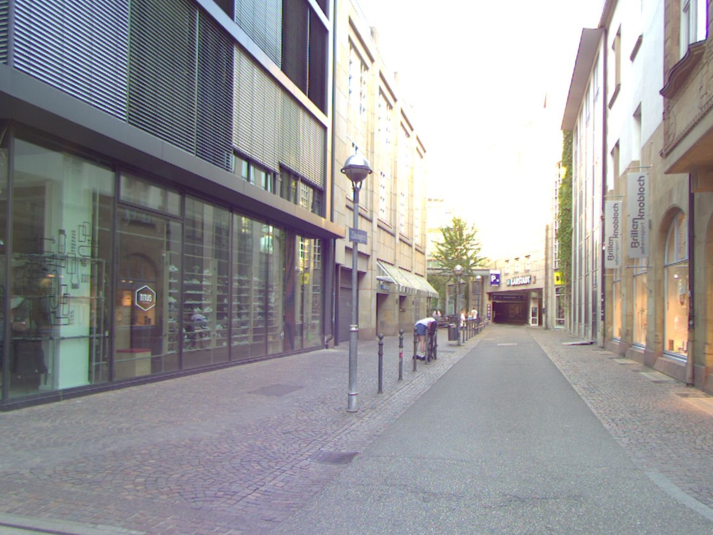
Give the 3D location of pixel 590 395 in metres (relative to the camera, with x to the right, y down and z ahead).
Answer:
(3.91, 2.06, 9.25)

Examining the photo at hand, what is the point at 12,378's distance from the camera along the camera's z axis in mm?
10097

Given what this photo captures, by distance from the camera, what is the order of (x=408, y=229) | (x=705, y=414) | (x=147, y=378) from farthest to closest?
(x=408, y=229), (x=147, y=378), (x=705, y=414)

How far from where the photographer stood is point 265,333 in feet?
51.5

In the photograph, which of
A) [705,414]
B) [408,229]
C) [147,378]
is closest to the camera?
[705,414]

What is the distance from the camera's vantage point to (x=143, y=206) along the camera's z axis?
413 inches

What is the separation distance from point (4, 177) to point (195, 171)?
10.4ft

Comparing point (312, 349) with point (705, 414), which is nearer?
point (705, 414)

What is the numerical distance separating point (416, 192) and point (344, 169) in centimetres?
3306

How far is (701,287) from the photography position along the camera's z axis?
1031 centimetres

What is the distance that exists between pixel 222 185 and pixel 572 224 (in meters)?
26.0

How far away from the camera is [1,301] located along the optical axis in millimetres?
7524

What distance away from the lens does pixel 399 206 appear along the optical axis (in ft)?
116

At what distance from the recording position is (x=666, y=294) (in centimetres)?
1397

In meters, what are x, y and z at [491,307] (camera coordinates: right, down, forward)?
(15.05, 4.29, 62.18)

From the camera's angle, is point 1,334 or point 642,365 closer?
point 1,334

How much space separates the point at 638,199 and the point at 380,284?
17.4 meters

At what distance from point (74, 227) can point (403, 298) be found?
28.5m

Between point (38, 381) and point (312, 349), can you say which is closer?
point (38, 381)

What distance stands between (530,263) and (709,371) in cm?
3849

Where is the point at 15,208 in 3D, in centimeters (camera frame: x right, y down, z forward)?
(-816, -133, 1348)

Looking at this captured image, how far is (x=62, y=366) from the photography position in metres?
9.03

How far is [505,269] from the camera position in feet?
174
